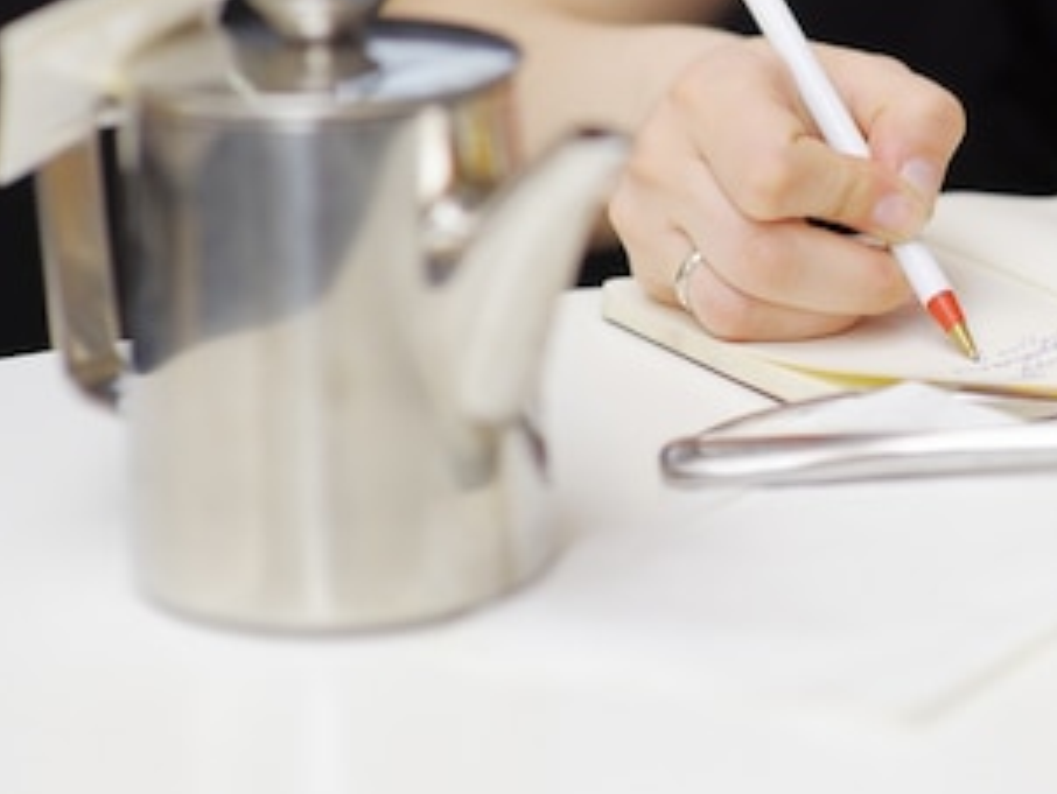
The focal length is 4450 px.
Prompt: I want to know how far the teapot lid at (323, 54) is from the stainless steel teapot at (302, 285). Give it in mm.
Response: 50 millimetres.

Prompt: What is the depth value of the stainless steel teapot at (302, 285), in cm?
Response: 91.9 centimetres.

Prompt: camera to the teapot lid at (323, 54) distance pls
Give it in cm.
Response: 93.0 centimetres.

